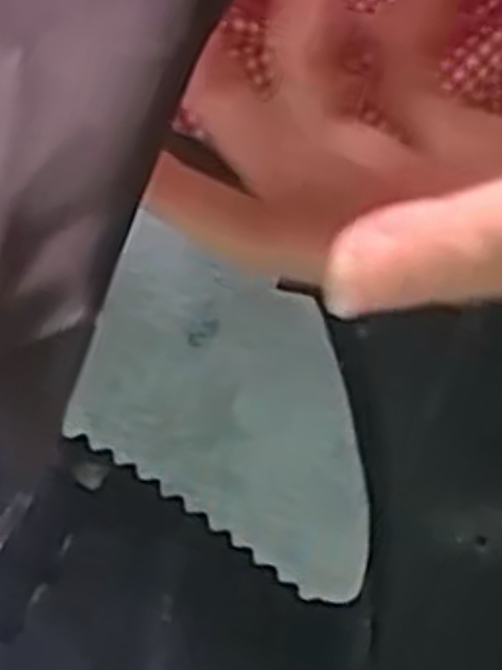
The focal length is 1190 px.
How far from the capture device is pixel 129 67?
0.658 feet

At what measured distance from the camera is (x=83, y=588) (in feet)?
0.984

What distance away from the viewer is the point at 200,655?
30.4cm

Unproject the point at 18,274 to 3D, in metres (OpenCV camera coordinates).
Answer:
(-0.038, -0.010, 0.193)

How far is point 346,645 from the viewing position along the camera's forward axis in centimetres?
30.9

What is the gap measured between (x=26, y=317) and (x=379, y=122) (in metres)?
0.147

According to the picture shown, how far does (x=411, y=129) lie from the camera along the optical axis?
311 mm

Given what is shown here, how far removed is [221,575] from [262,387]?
1.87 inches

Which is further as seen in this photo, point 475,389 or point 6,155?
point 475,389

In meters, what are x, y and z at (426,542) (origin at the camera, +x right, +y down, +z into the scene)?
(0.049, 0.057, 0.352)

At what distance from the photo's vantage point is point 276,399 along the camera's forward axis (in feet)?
1.014

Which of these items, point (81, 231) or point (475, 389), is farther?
point (475, 389)

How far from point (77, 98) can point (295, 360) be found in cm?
12.8

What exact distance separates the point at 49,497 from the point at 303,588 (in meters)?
0.067

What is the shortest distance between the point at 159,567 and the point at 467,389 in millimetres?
109

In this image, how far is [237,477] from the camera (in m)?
0.307

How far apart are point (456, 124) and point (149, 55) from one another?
130 millimetres

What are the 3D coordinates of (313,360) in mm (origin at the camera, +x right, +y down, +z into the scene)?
(16, 6, 310)

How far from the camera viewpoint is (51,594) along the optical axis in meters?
0.298

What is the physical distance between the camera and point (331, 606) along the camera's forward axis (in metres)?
0.311
